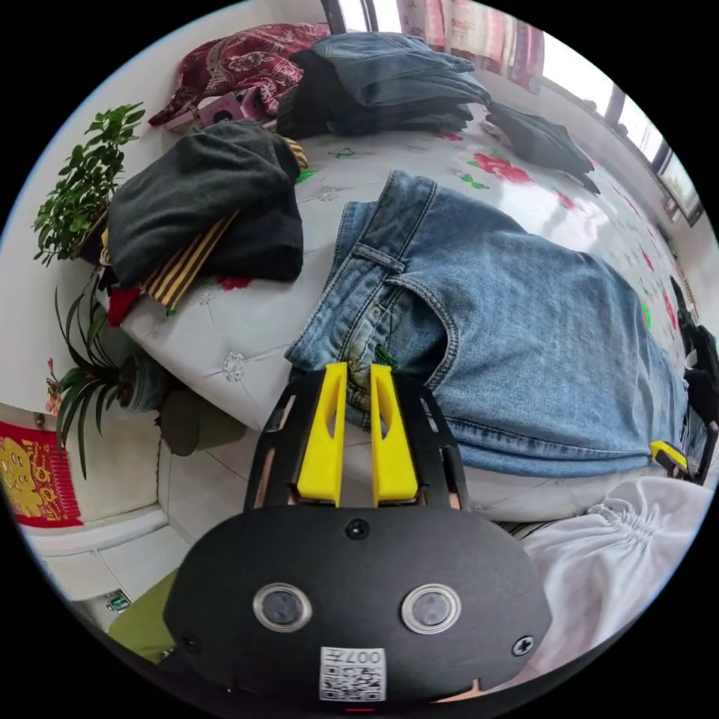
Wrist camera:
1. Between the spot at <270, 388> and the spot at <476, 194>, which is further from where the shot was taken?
spot at <476, 194>
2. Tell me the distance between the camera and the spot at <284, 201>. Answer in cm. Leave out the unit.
23.9
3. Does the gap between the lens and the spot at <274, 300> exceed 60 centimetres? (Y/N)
N
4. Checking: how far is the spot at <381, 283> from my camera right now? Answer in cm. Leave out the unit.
17.4
